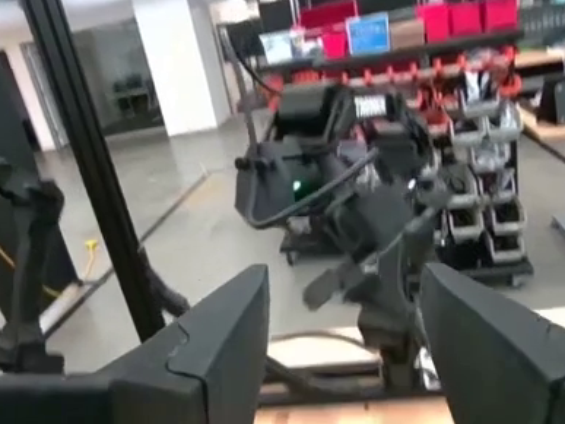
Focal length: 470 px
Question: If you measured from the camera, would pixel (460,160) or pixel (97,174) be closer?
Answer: Pixel (97,174).

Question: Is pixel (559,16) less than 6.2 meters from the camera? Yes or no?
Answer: Yes.

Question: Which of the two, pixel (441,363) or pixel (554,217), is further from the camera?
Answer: Pixel (554,217).

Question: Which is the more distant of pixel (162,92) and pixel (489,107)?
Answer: Pixel (162,92).

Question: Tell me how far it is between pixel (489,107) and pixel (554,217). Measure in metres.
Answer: 1.29 meters.

